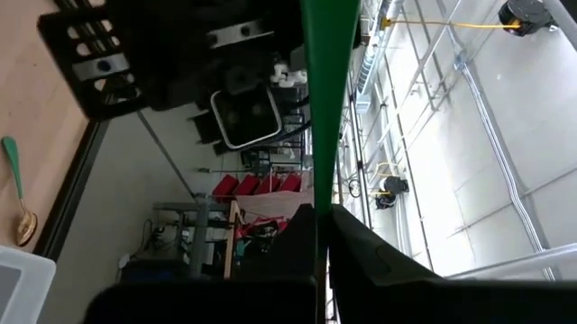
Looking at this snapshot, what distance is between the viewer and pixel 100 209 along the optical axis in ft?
6.84

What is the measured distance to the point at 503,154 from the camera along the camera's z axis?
2532 millimetres

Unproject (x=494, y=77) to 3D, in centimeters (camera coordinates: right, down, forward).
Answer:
(196.0, -82.5, 274.8)

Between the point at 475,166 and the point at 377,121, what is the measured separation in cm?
242.1

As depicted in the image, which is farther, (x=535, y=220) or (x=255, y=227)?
(x=255, y=227)

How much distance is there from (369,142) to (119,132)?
415.5 cm

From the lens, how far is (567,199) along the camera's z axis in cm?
200.2

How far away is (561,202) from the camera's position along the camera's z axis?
2.04 metres

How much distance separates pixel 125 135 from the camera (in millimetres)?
2397

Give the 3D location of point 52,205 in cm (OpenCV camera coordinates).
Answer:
(-49.0, 8.6, 59.3)

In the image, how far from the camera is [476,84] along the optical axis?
296.6cm

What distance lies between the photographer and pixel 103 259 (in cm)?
212.1

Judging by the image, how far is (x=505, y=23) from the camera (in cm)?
224.8

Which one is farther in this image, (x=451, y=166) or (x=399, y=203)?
(x=399, y=203)

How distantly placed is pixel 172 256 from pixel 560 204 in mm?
3248

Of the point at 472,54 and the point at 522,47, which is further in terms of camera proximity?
the point at 472,54

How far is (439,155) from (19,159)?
152.58 inches
